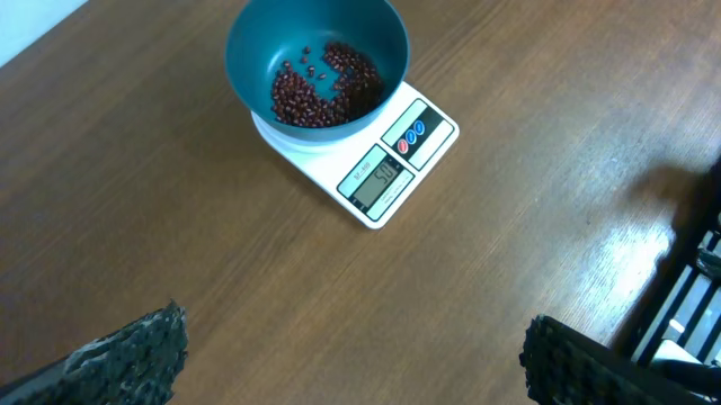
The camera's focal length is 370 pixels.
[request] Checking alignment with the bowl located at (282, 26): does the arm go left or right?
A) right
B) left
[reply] B
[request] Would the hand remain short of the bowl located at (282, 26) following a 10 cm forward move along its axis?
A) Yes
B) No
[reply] A
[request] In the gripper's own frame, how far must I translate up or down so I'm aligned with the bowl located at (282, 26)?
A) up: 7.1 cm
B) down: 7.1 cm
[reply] A
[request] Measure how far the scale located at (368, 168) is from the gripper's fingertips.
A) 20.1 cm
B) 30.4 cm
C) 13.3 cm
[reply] B
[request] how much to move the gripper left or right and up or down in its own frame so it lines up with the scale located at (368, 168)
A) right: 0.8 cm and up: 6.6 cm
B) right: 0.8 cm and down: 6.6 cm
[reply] B
